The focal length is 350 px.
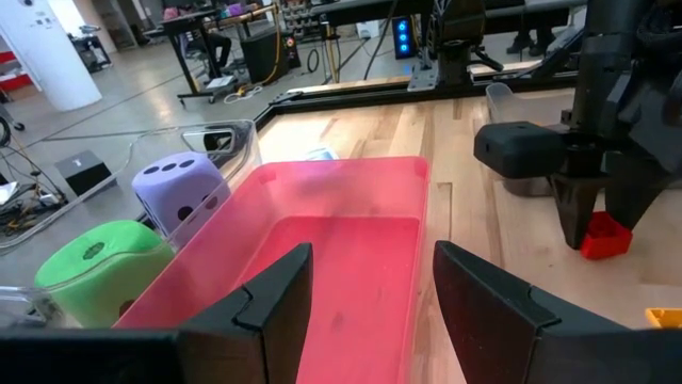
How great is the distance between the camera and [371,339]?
0.829 ft

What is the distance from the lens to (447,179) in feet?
1.337

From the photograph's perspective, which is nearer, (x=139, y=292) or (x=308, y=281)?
(x=308, y=281)

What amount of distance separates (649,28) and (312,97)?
0.610 metres

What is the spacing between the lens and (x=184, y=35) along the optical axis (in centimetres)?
420.0

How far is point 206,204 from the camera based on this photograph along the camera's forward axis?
14.25 inches

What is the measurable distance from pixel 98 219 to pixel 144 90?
5.785 meters

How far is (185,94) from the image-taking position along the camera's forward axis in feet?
14.660

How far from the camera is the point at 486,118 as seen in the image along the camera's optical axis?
1.714 feet

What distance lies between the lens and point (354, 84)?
77.1cm

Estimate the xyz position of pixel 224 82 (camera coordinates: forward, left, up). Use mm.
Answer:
(4472, 1557, 1465)

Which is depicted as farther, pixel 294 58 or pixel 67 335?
pixel 294 58

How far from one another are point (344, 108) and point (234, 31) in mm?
5005

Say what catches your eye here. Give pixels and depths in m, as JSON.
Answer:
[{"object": "red block", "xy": [605, 235], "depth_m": 0.262}]

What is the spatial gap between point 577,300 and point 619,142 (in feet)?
0.374

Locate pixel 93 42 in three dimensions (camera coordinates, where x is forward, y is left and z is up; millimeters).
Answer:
(5330, 3917, 2392)

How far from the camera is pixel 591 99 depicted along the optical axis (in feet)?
0.752

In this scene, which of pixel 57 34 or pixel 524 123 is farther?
pixel 57 34
